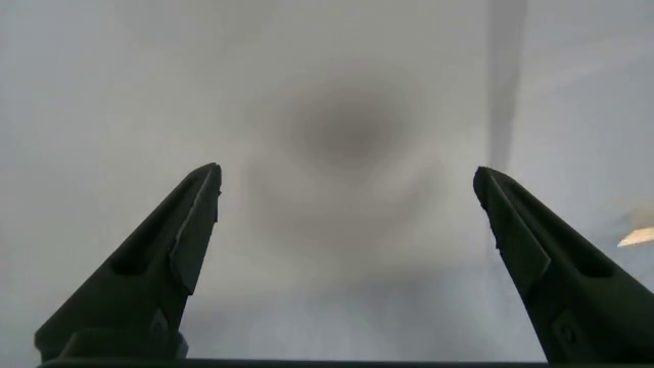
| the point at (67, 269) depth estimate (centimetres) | 33.9 |
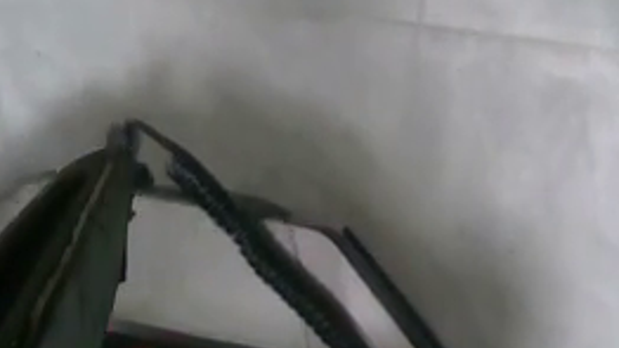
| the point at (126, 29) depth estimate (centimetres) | 84.6 |
